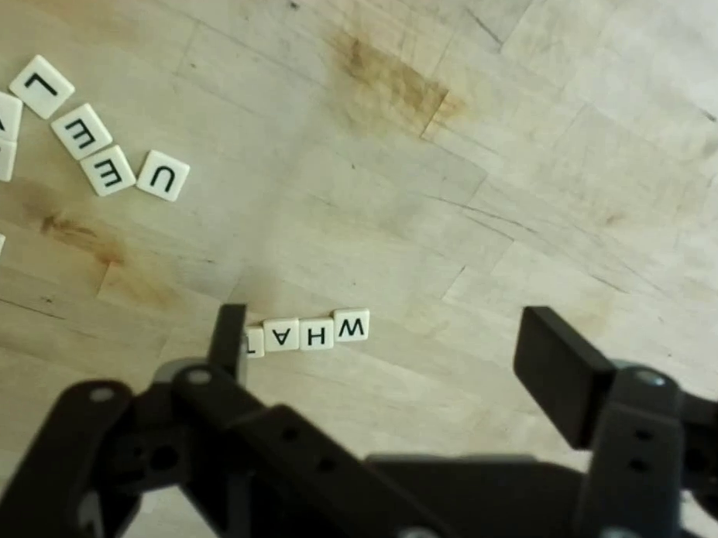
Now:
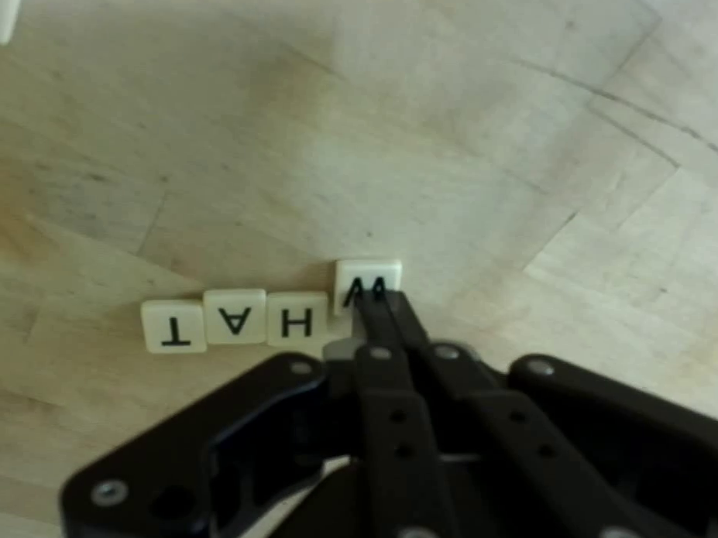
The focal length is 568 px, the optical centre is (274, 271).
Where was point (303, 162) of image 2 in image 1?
[317, 247]
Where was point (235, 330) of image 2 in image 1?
[281, 342]
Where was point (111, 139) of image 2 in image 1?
[218, 241]
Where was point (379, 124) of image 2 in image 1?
[355, 227]
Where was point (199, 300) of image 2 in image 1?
[261, 326]
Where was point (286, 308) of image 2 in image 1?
[310, 328]
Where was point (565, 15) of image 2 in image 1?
[441, 173]
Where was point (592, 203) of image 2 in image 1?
[472, 261]
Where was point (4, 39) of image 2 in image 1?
[173, 199]
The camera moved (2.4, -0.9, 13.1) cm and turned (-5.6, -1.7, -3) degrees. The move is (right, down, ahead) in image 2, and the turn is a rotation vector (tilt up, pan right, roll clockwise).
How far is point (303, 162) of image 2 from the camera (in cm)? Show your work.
In image 1: (317, 247)
Lens distortion: small
With the camera's turn undone = (317, 247) rotated by (5.6, 1.7, 3) degrees = (337, 194)
Shift in x = 337 − 303 = 34 px
Pixels from centre = 337 − 274 = 63 px
Depth = (focal length × move right − pixels from centre × move ahead) / shift = (568 × 2.4 − 63 × 13.1) / 34 = (1363.2 − 825.3) / 34 = 537.9 / 34 = 15.8 cm
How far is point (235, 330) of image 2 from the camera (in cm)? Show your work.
In image 1: (281, 342)
Lens distortion: small
With the camera's turn undone = (281, 342) rotated by (5.6, 1.7, 3) degrees = (296, 287)
Shift in x = 296 − 235 = 61 px
Pixels from centre = 296 − 274 = 22 px
Depth = (focal length × move right − pixels from centre × move ahead) / shift = (568 × 2.4 − 22 × 13.1) / 61 = (1363.2 − 288.2) / 61 = 1075 / 61 = 17.6 cm
